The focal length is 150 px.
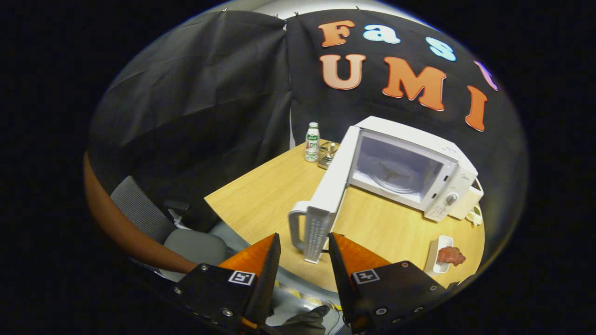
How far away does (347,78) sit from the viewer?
68.3 cm

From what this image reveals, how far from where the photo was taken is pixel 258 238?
0.366 m

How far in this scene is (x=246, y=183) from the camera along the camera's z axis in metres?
0.569

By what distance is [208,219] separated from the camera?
0.878 metres

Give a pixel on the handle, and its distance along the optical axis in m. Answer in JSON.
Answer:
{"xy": [294, 224], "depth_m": 0.237}

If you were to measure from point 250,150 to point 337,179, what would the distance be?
85.8 cm

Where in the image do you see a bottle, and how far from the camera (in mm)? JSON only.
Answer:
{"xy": [312, 142], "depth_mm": 639}

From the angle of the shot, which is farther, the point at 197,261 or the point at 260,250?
the point at 197,261

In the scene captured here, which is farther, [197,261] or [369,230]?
[197,261]

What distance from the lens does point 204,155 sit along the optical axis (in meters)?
0.705

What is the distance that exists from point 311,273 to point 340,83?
1.006 metres

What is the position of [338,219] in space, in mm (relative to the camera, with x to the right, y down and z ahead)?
(107, 154, 422)

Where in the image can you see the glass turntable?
(393, 174)

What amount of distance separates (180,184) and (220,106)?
529 millimetres

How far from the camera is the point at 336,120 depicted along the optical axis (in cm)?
89.8

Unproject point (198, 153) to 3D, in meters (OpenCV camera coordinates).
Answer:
(-0.553, -0.124, 0.667)

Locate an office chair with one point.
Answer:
[153,218]

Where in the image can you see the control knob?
(450,199)

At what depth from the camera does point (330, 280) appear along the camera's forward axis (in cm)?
25.8

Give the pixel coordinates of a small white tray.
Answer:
[434, 249]

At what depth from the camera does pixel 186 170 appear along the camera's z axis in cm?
64.7

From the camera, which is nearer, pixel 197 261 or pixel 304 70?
pixel 197 261

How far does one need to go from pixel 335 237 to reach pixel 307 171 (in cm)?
51.3
